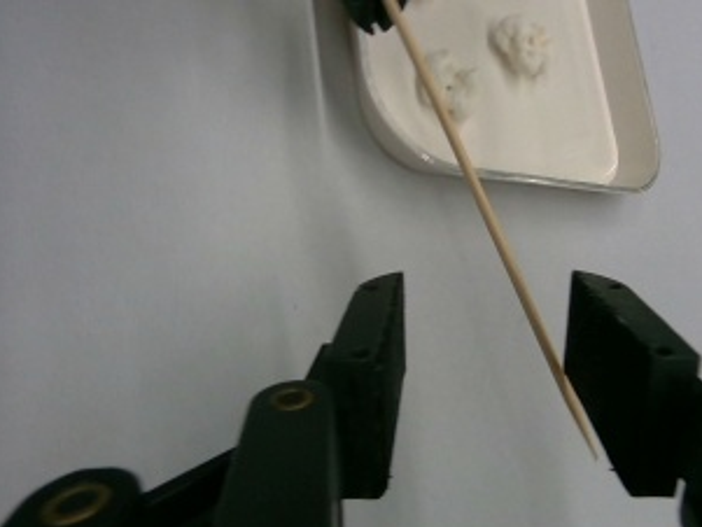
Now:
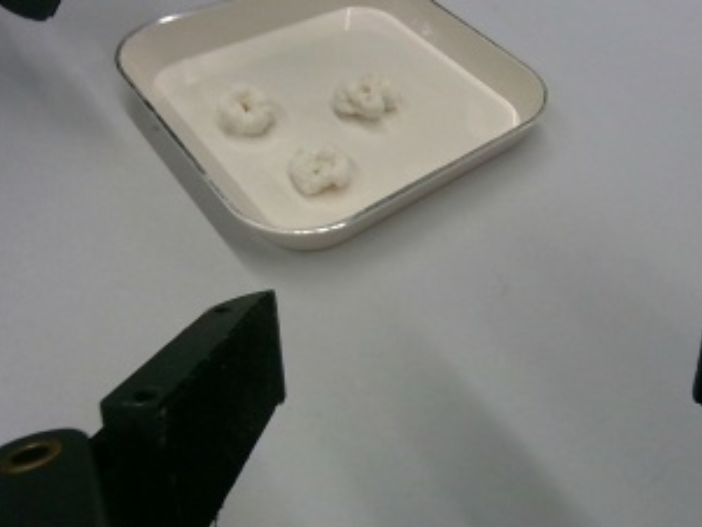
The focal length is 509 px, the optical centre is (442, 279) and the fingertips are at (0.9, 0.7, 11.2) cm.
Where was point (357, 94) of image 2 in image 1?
[524, 41]
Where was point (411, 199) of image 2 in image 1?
[502, 181]
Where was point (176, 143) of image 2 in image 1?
out of view
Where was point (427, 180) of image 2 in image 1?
[527, 179]
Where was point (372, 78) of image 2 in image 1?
[541, 33]
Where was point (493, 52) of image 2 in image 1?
[640, 99]
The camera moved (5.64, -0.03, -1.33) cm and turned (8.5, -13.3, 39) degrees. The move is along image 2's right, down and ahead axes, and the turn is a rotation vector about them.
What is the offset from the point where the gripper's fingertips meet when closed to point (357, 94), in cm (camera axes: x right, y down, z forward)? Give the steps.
Match in image 1: (524, 41)
Lens distortion: small
Without the rotation = (524, 41) rotated by (-8.5, 13.3, -39) degrees = (490, 81)
Disparity in x = 490 − 357 = 133 px
Pixels from centre = 490 − 442 = 48 px
Depth = (focal length × move right − pixels from centre × move ahead) / disparity = (509 × 5.64 − 48 × (-1.33)) / 133 = (2870.76 − (-63.84)) / 133 = 2934.6 / 133 = 22.1 cm
Right of the camera = (x − centre x) × depth / focal length = (357 − 442) × 22.1 / 509 = -3.7 cm
Down from the camera = (y − centre y) × depth / focal length = (94 − 279) × 22.1 / 509 = -8.0 cm
From the fingertips = (right, down, depth) − fingertips = (-3.7, -8.0, 22.1) − (0.9, 0.7, 11.2) = (-4.6, -8.7, 10.9) cm
Between the fingers? no
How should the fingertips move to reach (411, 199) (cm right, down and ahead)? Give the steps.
Match in image 1: (502, 181)
Lens distortion: small
Without the rotation = (502, 181) rotated by (-8.5, 13.3, -39) degrees = (562, 195)
Disparity in x = 562 − 411 = 151 px
Pixels from centre = 562 − 442 = 120 px
Depth = (focal length × move right − pixels from centre × move ahead) / disparity = (509 × 5.64 − 120 × (-1.33)) / 151 = (2870.76 − (-159.6)) / 151 = 3030.36 / 151 = 20.1 cm
Right of the camera = (x − centre x) × depth / focal length = (411 − 442) × 20.1 / 509 = -1.2 cm
Down from the camera = (y − centre y) × depth / focal length = (199 − 279) × 20.1 / 509 = -3.2 cm
From the fingertips = (right, down, depth) − fingertips = (-1.2, -3.2, 20.1) − (0.9, 0.7, 11.2) = (-2.1, -3.9, 8.9) cm
Between the fingers? no
